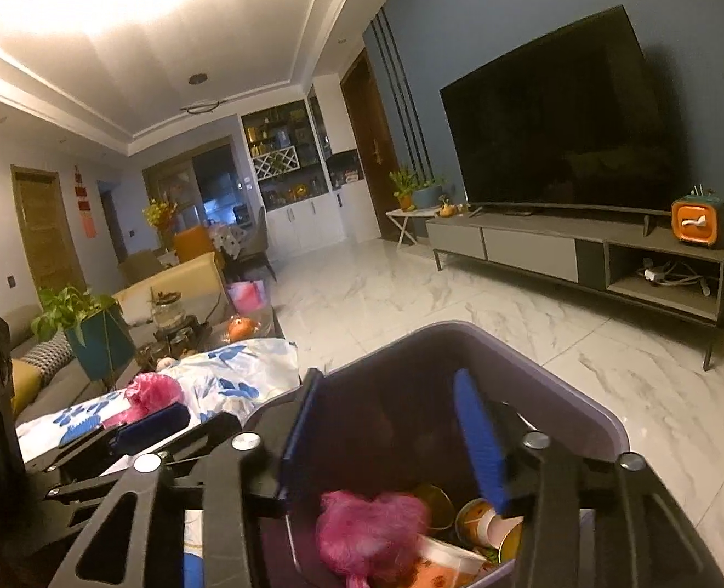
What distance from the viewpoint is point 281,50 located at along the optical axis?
125.28 inches

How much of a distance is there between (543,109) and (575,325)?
1013 mm

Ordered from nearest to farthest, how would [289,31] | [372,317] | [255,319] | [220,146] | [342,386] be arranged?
[342,386] < [255,319] < [372,317] < [289,31] < [220,146]

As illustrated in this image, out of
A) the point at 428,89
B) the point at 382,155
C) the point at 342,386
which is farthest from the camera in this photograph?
the point at 382,155

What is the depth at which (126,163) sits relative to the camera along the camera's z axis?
407.8 centimetres

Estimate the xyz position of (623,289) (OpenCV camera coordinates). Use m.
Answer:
(0.954, -0.017, 0.972)

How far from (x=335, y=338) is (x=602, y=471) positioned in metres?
1.86

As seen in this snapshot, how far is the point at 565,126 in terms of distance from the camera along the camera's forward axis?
3.899ft

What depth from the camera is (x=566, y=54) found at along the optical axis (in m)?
0.97

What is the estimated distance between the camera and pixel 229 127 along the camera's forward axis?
175.77 inches

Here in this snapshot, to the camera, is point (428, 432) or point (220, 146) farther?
point (220, 146)

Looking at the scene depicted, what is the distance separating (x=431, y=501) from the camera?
12.78 inches

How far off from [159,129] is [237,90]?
4.393ft

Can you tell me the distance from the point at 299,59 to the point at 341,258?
268.3cm

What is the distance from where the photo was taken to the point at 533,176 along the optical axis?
4.993 ft

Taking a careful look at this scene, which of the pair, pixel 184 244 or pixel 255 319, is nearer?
pixel 255 319

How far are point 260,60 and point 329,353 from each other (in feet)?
11.94

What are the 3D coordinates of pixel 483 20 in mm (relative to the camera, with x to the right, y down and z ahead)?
(685, -1644, 1433)

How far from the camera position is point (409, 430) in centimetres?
32.1

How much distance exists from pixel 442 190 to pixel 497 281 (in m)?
1.03

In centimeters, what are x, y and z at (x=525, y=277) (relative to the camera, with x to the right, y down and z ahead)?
(97.0, -10.3, 184.9)

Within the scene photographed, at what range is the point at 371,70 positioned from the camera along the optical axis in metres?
3.05
